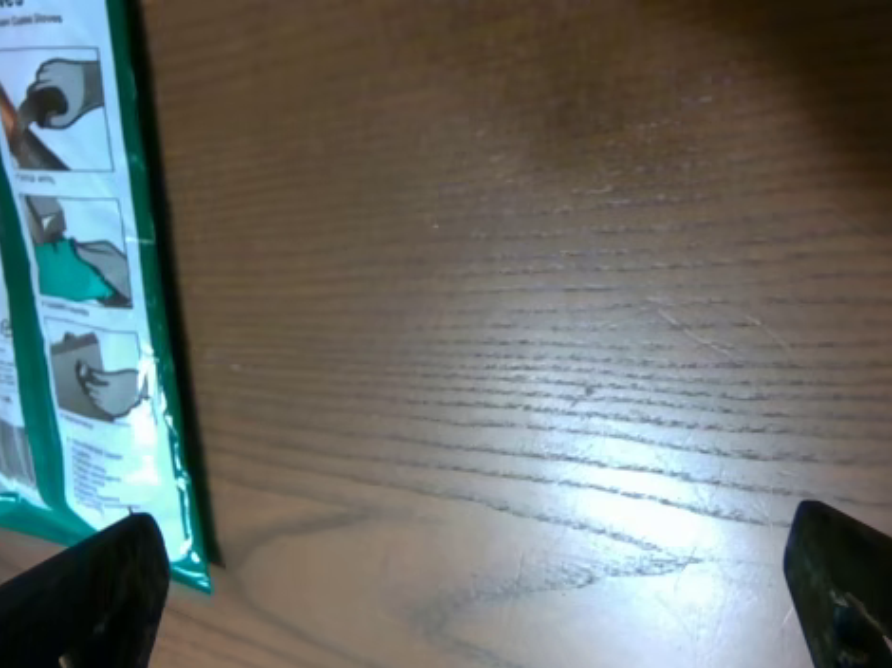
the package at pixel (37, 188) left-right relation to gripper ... Left
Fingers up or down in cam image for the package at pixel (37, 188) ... Up
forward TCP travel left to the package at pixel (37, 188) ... 148 mm
